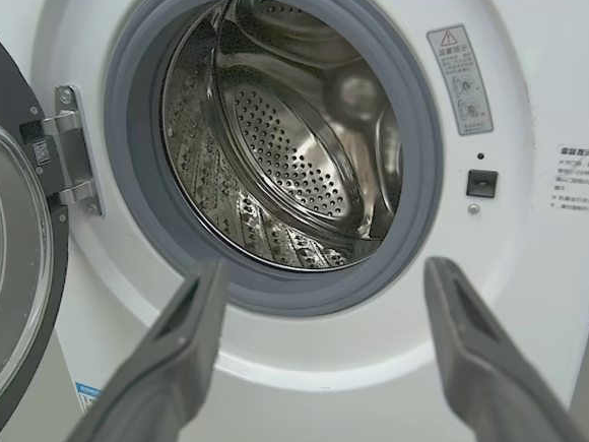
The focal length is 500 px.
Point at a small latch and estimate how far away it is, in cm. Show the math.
Pixel: (51, 135)
Edge pixels: (32, 160), (86, 149)
Size in pixels = sqrt((86 - 32)**2 + (160 - 149)**2) = 55 px
Physical size ~ 5.4 cm
Depth = focal length * physical size / size in pixels = 500 * 5.4 / 55 = 49.1 cm
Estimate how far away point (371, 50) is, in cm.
38.3
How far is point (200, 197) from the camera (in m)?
0.645
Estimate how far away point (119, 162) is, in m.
0.525
